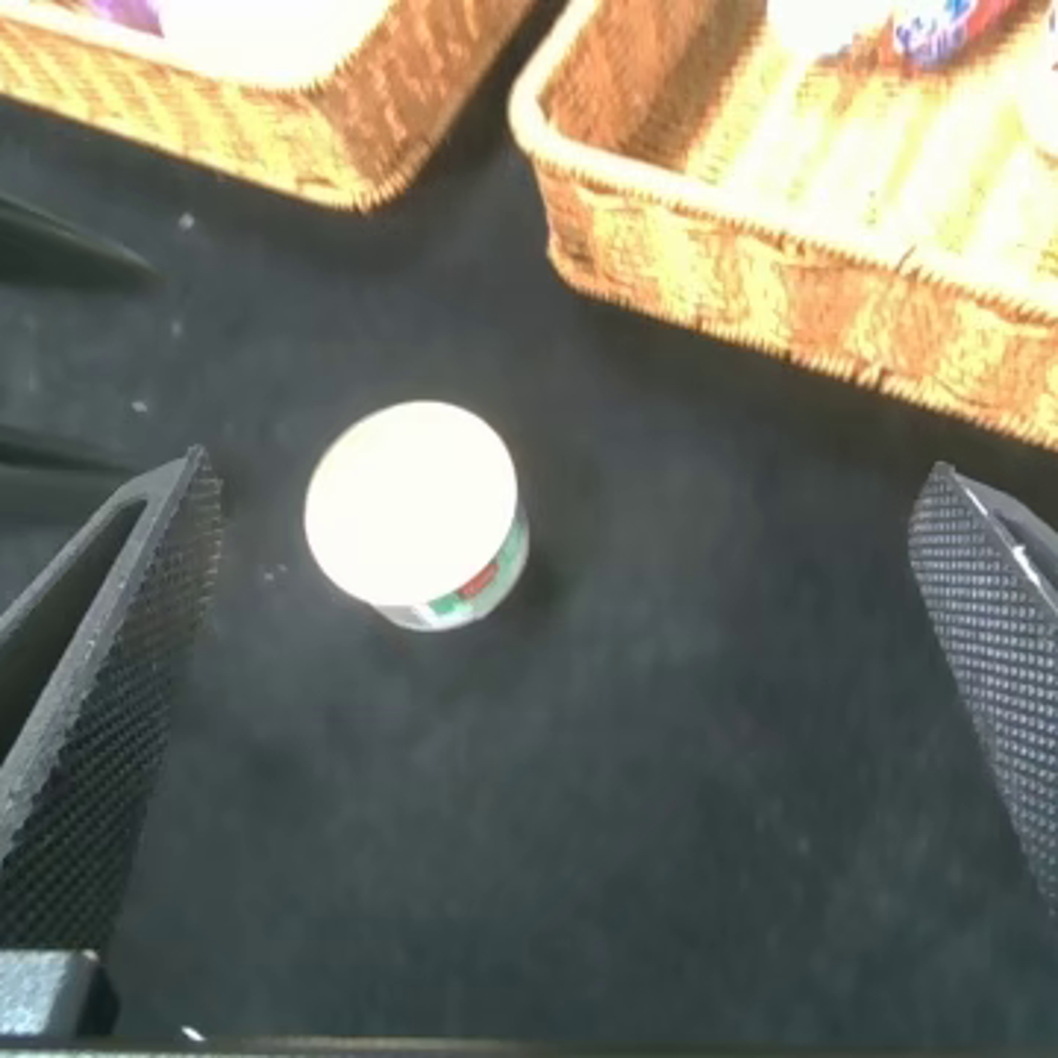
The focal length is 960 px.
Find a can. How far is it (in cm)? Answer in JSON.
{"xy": [409, 515], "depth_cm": 29.3}
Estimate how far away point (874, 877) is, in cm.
25.6
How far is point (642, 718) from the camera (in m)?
0.288
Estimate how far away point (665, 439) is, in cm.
31.9
